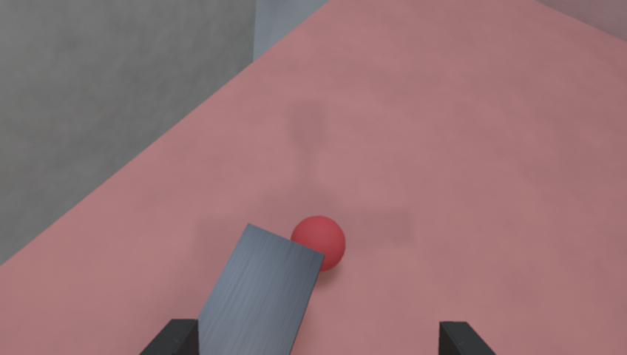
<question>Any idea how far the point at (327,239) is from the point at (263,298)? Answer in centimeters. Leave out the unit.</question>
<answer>7.8</answer>
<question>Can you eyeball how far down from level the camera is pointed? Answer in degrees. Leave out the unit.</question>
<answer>54</answer>
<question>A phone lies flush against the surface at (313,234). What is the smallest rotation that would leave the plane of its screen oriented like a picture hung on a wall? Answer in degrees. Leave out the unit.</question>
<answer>69</answer>
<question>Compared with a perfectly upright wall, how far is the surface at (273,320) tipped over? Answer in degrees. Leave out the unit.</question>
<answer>90</answer>
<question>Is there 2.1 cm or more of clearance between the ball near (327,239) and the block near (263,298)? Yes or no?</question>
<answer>No.</answer>
